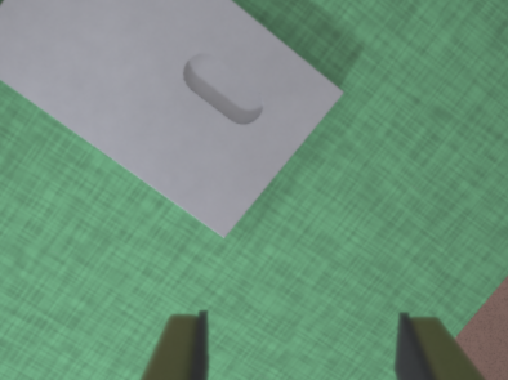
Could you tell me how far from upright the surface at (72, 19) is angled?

90 deg

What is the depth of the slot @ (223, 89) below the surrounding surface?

0.4 cm

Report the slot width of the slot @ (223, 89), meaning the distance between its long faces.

2.2 cm

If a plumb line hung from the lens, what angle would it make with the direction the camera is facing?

20 deg

